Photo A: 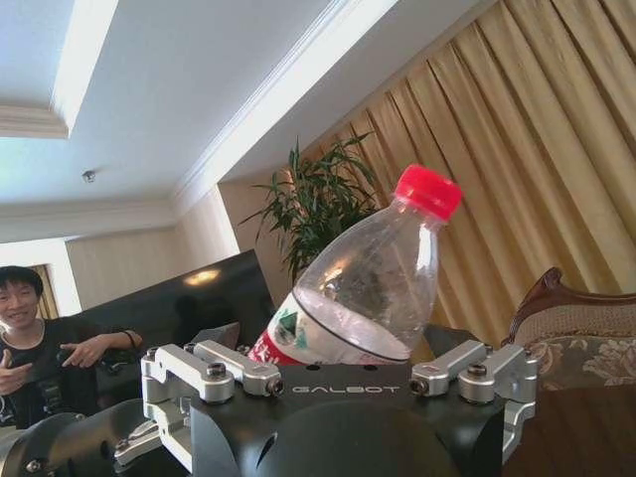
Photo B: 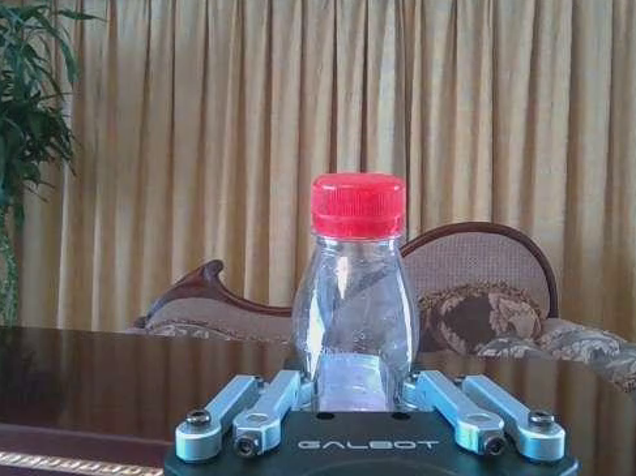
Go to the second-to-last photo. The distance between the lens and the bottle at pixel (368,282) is 0.19 metres.
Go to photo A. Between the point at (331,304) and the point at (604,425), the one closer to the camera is the point at (331,304).
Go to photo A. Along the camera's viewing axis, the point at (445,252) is 2.58 metres out.
